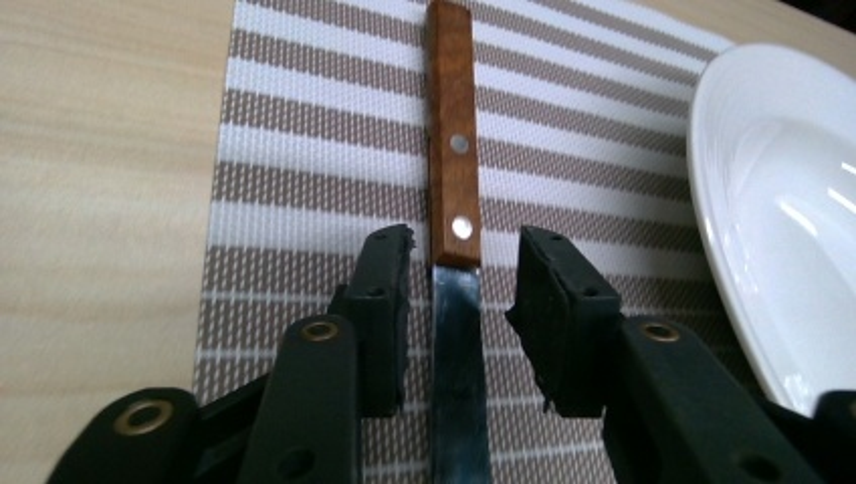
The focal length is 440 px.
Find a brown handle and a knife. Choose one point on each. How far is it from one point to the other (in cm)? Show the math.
Brown handle: pixel (453, 160), depth ≈ 12.5 cm
Knife: pixel (459, 408), depth ≈ 9.8 cm
Difference in the image plane ≈ 6.0 cm
Depth difference = 12.5 - 9.8 = 2.7 cm
Straight-line distance = √(difference in the image plane² + depth difference²) = √(6.0² + 2.7²) = 6.6 cm
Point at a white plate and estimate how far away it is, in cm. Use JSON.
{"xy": [774, 103], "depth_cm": 17.4}
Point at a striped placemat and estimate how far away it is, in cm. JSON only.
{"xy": [590, 65], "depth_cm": 18.7}
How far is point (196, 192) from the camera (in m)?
0.104
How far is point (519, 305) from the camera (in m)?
0.098
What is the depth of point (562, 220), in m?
0.145
